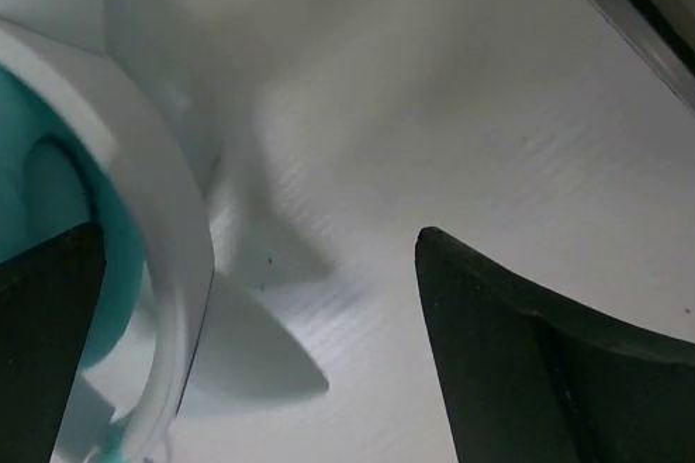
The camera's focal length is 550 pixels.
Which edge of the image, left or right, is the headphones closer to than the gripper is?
Left
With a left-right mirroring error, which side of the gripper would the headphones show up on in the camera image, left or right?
Right
